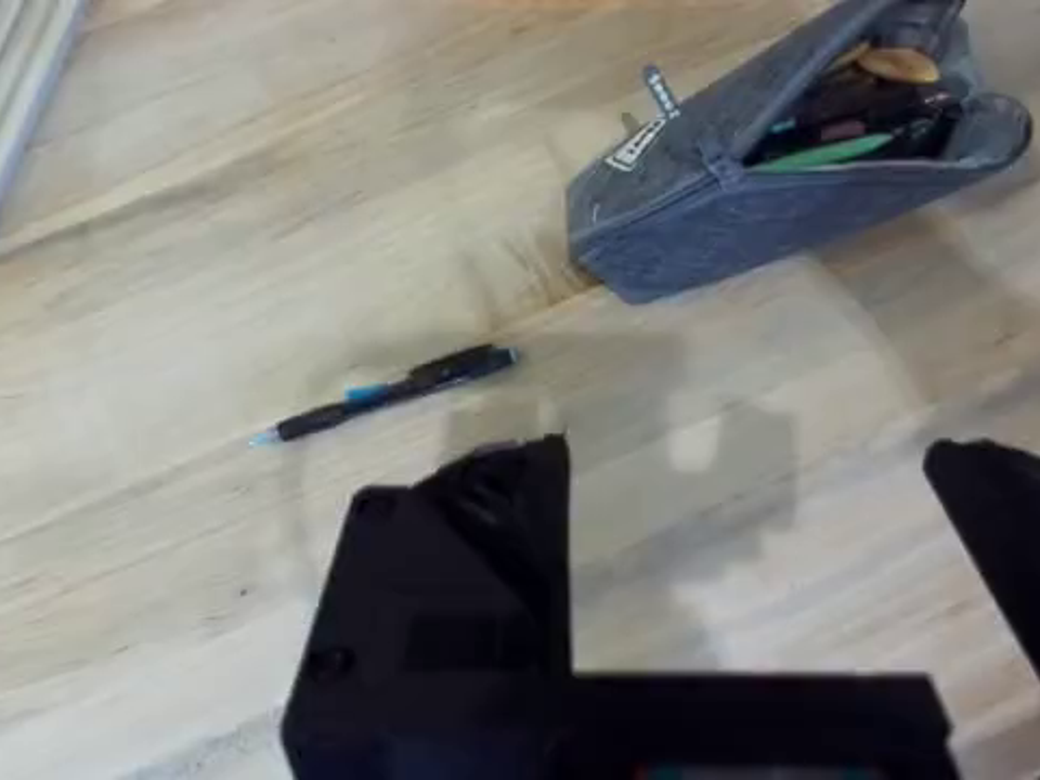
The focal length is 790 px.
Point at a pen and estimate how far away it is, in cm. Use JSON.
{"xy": [479, 360], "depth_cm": 42.1}
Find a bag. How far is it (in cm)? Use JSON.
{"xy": [687, 215], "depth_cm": 35.9}
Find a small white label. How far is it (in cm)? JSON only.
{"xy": [625, 159], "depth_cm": 39.1}
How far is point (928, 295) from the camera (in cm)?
44.9
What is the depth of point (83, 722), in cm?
41.2
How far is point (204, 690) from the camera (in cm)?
41.7
